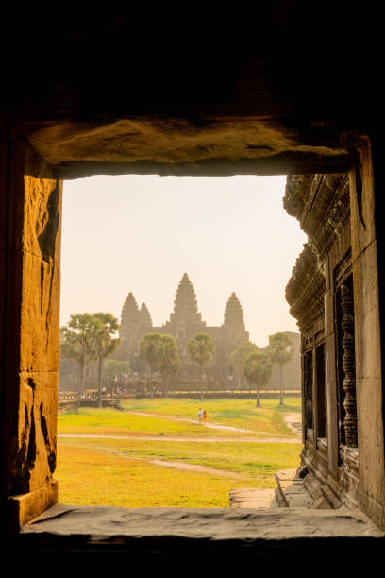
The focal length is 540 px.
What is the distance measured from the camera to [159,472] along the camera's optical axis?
15367 millimetres

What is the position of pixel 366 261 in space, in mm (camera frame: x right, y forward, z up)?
(959, 2953, 153)

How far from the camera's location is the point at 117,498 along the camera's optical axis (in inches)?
458

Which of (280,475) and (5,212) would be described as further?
(280,475)

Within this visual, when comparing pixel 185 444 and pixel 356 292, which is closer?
pixel 356 292

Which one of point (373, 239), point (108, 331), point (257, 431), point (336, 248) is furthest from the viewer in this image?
point (108, 331)

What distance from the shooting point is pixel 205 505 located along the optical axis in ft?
35.8

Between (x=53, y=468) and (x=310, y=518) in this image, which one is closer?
(x=310, y=518)

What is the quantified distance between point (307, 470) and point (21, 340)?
7.71m

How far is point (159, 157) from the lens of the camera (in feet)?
11.8

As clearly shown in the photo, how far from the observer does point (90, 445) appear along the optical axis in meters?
22.0

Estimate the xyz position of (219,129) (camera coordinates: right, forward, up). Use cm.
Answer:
(15, 307, 91)

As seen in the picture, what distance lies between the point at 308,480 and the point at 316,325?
2.47 meters

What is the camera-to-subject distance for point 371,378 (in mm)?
2840

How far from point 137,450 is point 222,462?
13.5 ft

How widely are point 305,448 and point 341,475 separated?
4.77 m

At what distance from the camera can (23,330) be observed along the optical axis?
295cm

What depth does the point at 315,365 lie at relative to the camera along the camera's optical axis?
28.3 feet

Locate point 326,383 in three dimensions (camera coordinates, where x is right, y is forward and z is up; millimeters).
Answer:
(1644, 6555, -1160)

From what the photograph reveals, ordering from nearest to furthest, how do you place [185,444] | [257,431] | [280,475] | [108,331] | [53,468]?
1. [53,468]
2. [280,475]
3. [185,444]
4. [257,431]
5. [108,331]

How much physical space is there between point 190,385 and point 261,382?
2087cm

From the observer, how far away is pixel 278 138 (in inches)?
126

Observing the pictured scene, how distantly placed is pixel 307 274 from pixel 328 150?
486 cm
